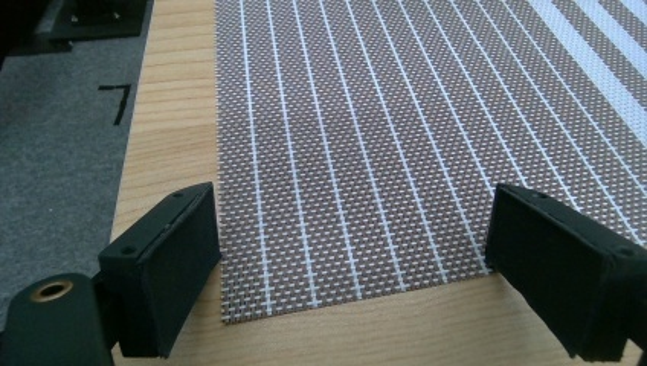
I'm trying to figure out if the mat weave at pixel (351, 153) or pixel (41, 182) is closer to the camera. Which? Return JSON.
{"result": "mat weave at pixel (351, 153)"}

Is pixel (89, 240) nearer to the camera than pixel (145, 182), or the other way round? Return JSON.
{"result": "pixel (145, 182)"}

Report the point-to-point distance between pixel (41, 182) and the mat weave at pixel (351, 153). Report lengths in centimeters. Return JSON.
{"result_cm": 103.5}

